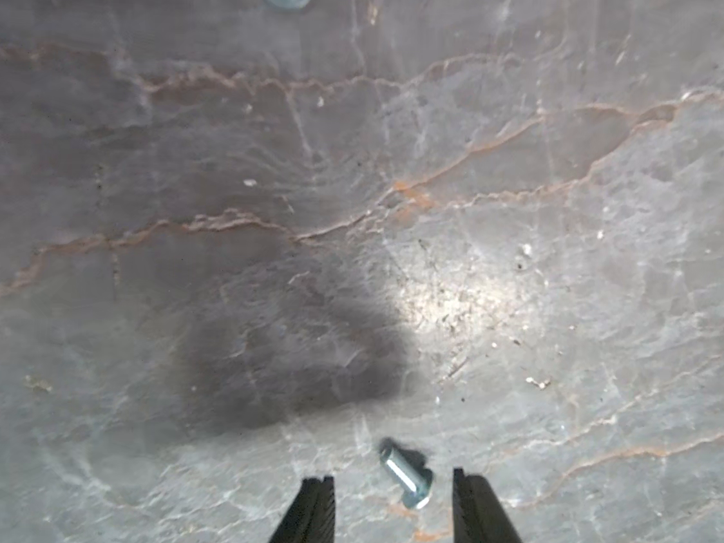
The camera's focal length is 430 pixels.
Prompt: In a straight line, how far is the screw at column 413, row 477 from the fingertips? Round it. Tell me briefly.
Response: The distance separating the screw at column 413, row 477 from the fingertips is 3 cm.

